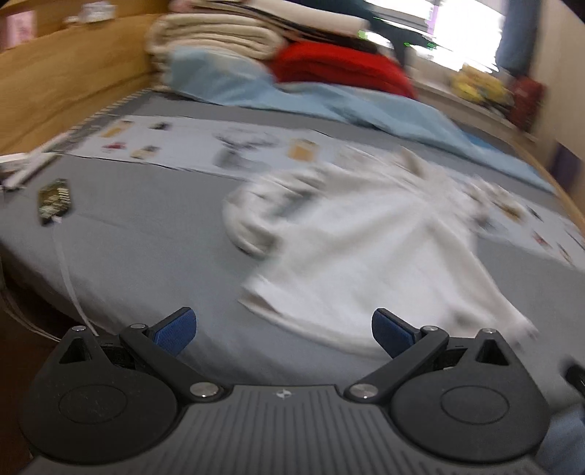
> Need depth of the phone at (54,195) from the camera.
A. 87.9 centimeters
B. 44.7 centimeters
B
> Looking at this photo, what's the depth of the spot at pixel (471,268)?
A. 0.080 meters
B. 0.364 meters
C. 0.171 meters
B
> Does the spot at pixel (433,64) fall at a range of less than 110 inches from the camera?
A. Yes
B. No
A
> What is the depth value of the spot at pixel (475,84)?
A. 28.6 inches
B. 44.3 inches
B
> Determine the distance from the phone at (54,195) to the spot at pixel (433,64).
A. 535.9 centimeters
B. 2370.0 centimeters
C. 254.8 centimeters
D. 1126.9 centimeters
C
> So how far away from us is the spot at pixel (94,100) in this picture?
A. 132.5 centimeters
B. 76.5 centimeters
B
